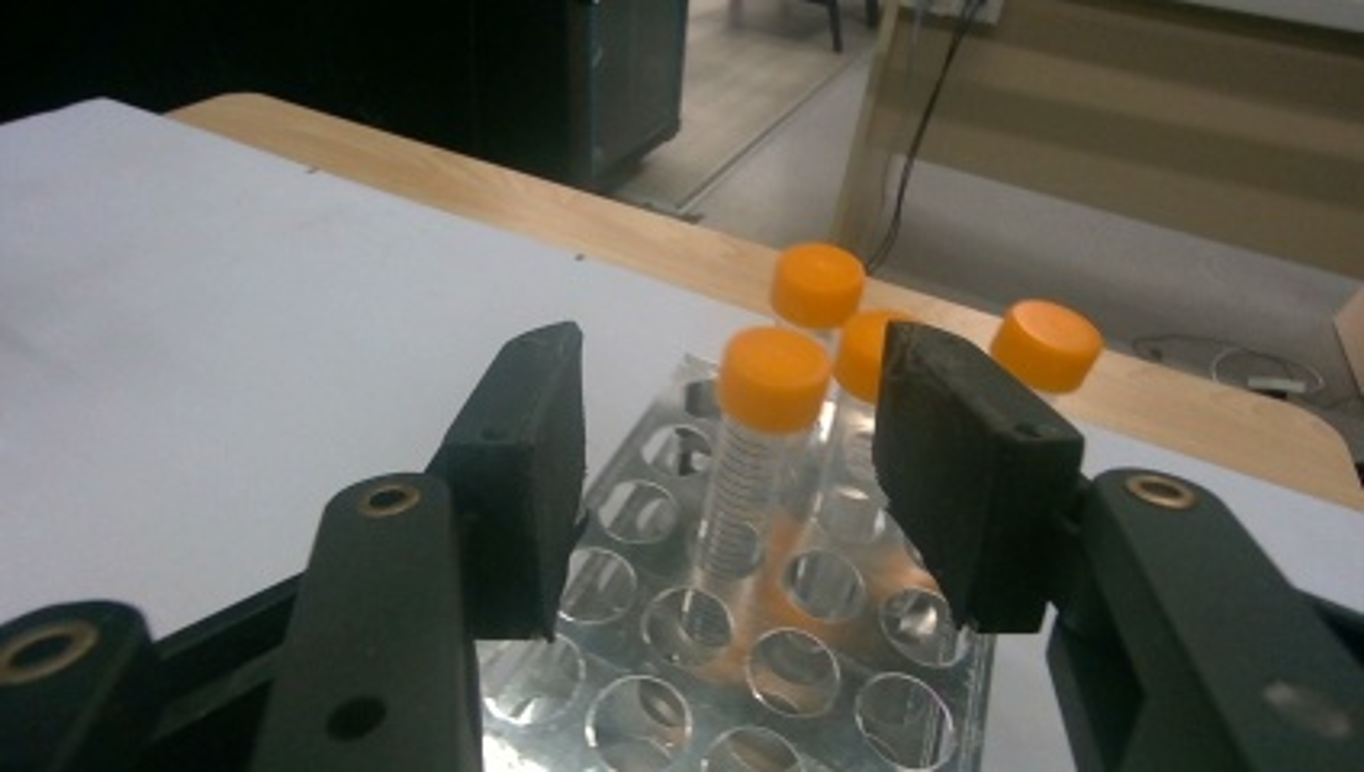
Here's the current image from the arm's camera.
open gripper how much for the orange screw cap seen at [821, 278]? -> 0.020 metres
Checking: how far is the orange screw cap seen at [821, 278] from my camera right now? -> 0.157 metres
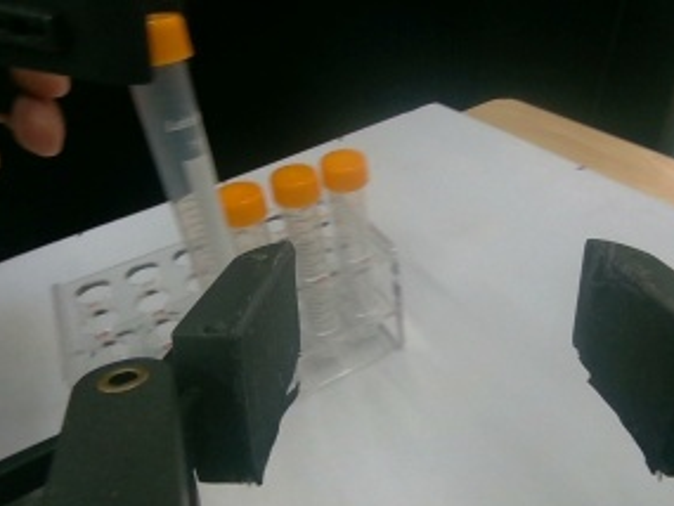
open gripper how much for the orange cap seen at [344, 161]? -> 0.019 metres
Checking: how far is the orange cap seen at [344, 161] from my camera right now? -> 0.223 metres
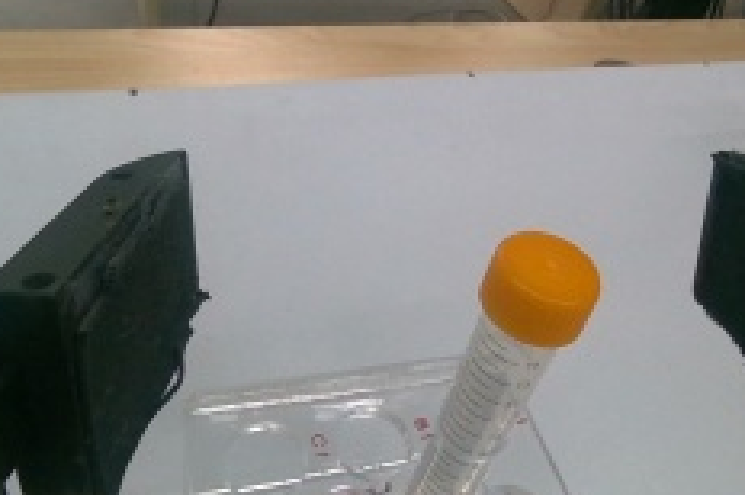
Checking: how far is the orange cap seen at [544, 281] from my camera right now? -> 0.127 metres
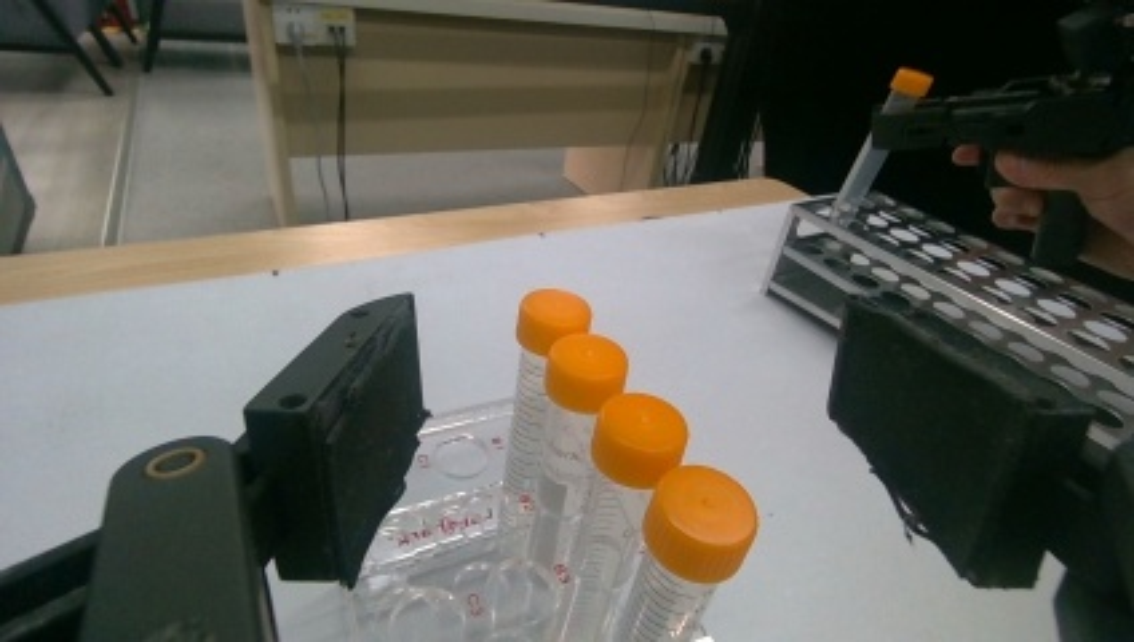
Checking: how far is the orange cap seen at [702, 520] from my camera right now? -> 0.110 metres
